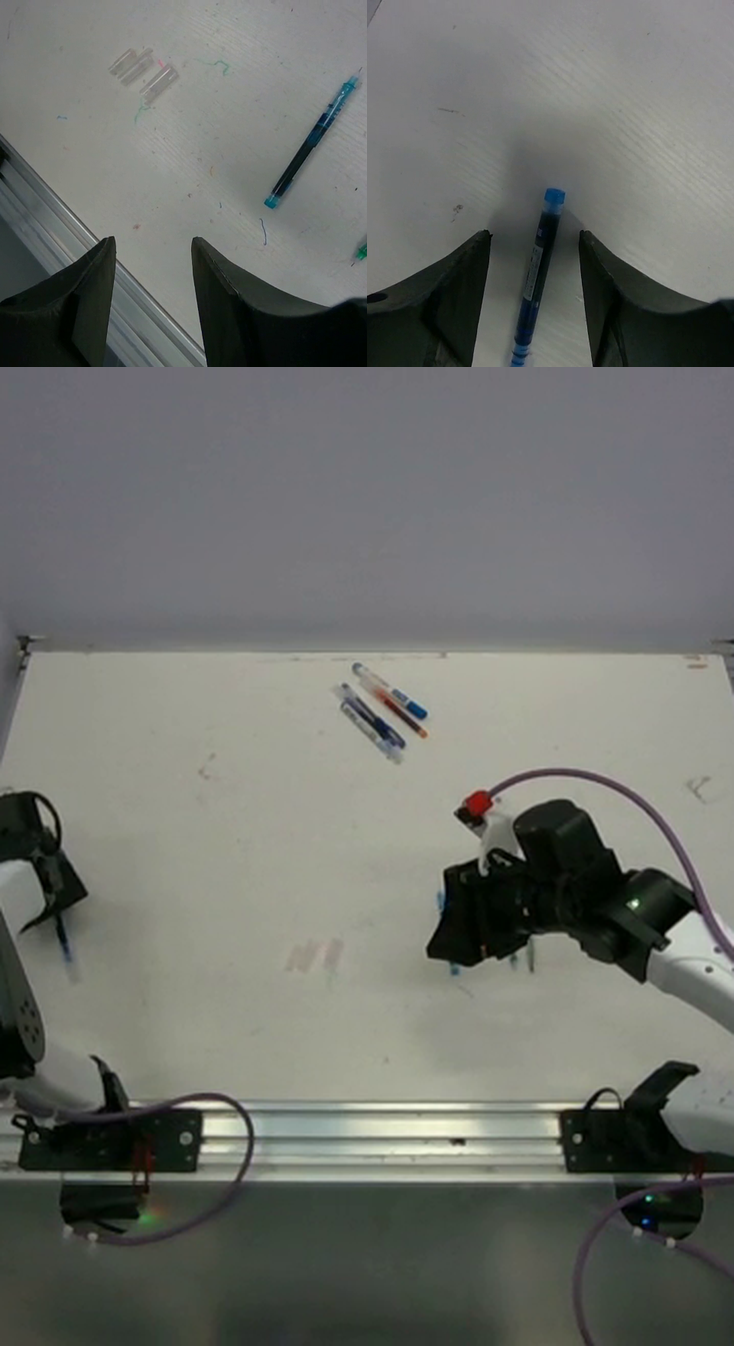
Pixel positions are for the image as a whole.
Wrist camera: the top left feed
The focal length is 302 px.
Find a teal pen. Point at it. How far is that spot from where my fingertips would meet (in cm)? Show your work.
Where the fingertips would meet: pixel (153, 224), depth ≈ 14.9 cm
Teal pen: pixel (309, 149), depth ≈ 23.4 cm
Ahead = object depth - fingertip depth = 23.4 - 14.9 = 8.5 cm
Right of the fingertips ≈ 12.2 cm
Down from the fingertips ≈ -4.8 cm
Total distance = √(ahead² + right² + down²) = √(8.5² + 12.2² + (-4.8)²) = 15.6 cm
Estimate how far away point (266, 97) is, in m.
0.25
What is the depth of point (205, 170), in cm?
28.3
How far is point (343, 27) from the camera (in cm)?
22.2
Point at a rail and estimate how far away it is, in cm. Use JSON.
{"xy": [58, 222], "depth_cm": 37.4}
